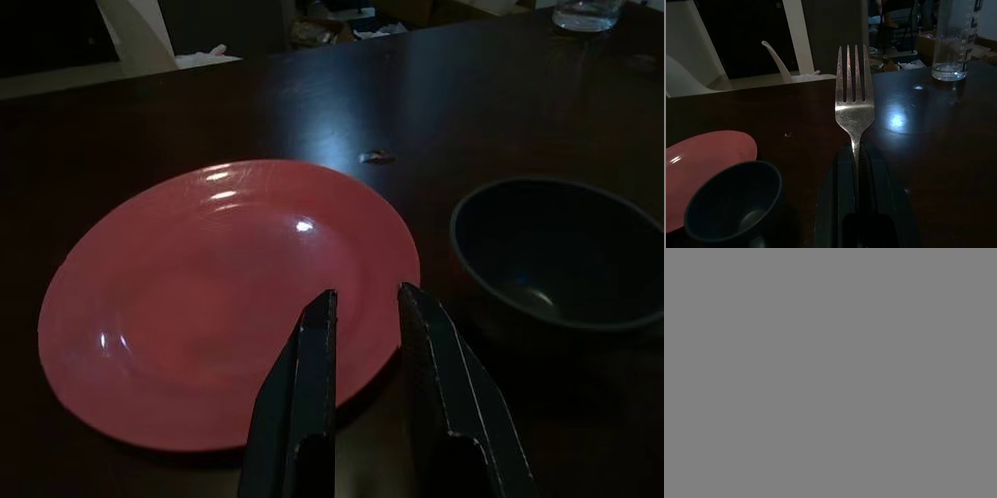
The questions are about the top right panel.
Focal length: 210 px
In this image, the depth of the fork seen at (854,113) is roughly 12.1 centimetres.
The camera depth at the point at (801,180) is 29.2 centimetres.
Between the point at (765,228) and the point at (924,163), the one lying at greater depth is the point at (924,163).
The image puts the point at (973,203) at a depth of 22.3 centimetres.
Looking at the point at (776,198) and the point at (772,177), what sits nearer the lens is the point at (776,198).
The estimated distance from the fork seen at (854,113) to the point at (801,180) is 20.0 centimetres.
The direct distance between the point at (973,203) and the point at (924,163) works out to 7.0 centimetres.
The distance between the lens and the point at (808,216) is 24.3 centimetres.
